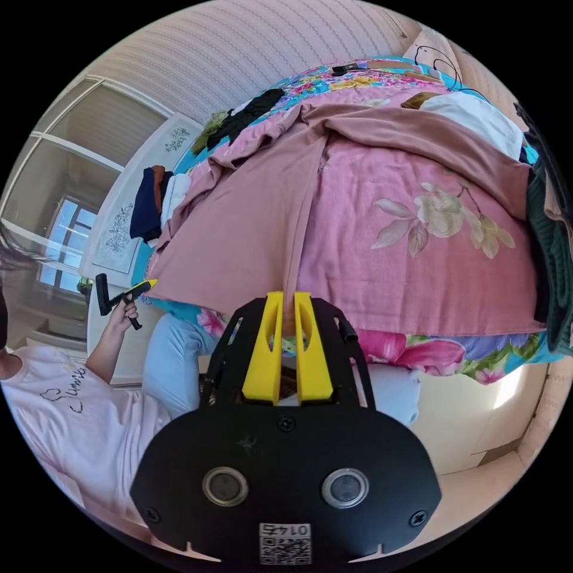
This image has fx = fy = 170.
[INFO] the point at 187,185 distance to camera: 0.634 m
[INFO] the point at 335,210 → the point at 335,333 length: 0.206 m
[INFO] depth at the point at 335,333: 0.084 m
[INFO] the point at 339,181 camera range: 0.234 m
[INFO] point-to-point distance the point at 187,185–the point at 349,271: 0.871 m
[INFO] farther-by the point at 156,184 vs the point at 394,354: 0.320 m
